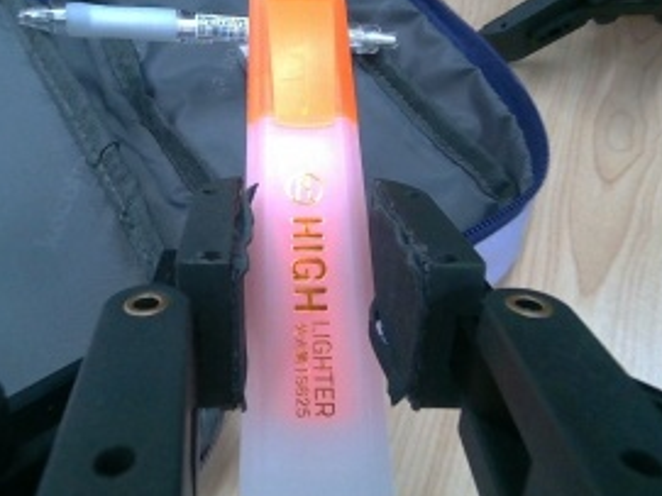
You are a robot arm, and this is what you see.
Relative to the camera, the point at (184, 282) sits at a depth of 7.7 centimetres.
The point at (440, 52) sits 22.7 centimetres from the camera.
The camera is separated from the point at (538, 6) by 23.0 centimetres.
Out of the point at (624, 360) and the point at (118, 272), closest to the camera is the point at (118, 272).
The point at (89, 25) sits 17.6 centimetres from the camera.
